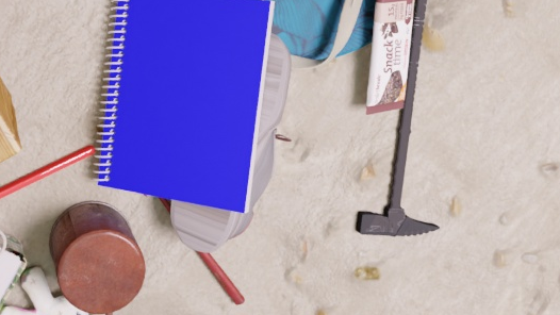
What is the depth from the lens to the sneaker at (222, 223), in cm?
101.9
